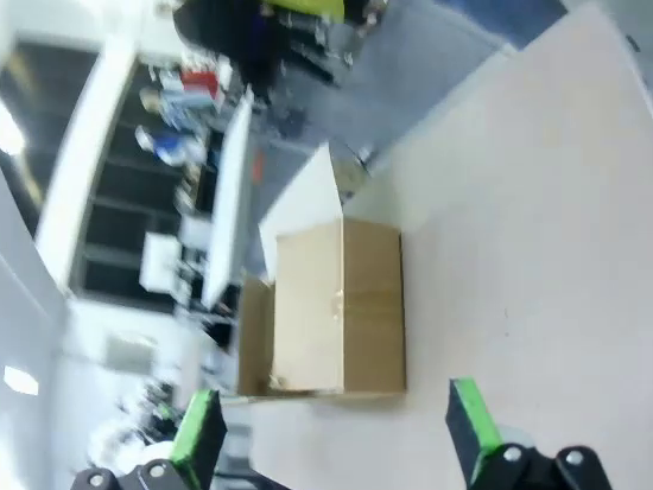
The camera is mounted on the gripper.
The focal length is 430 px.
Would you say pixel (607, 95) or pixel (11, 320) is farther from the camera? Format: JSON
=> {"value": "pixel (11, 320)"}
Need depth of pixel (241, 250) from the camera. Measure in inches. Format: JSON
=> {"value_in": 81.7}
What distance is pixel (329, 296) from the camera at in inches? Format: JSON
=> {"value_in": 22.8}
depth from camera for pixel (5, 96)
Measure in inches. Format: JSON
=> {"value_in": 158.6}
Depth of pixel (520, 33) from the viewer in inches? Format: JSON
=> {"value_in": 36.8}
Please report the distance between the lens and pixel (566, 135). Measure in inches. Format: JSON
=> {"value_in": 15.4}
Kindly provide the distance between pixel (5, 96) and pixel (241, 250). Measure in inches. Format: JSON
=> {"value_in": 175.5}
